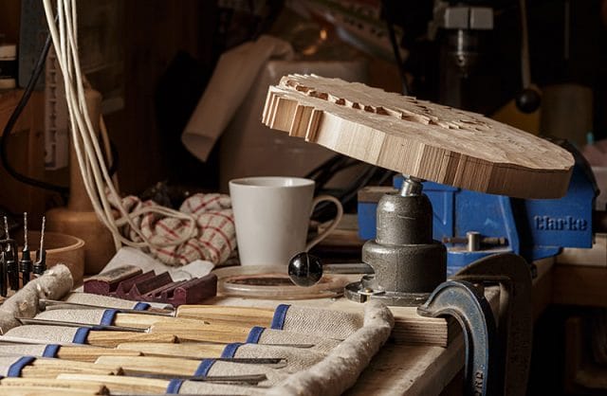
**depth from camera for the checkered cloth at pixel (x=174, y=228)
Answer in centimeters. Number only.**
216.7

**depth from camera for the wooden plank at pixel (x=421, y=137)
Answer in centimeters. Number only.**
174.8

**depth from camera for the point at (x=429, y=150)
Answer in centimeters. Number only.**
171.9

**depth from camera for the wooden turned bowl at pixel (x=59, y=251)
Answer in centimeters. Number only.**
200.4

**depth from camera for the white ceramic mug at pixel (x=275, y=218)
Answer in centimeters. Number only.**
210.6

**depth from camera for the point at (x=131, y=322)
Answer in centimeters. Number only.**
176.5

